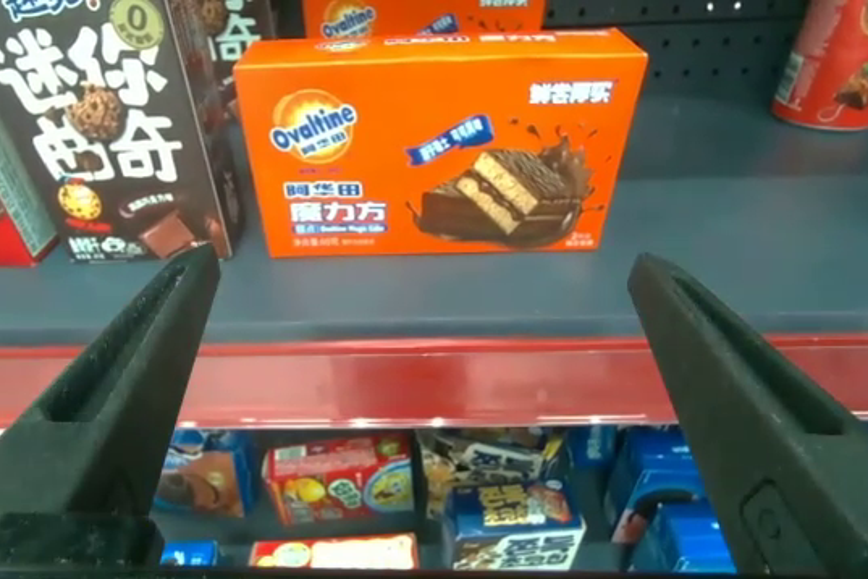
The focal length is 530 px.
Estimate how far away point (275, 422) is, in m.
0.243
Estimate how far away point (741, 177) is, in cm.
33.7
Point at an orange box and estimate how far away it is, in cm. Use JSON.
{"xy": [437, 143], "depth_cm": 24.3}
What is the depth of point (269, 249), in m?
0.287
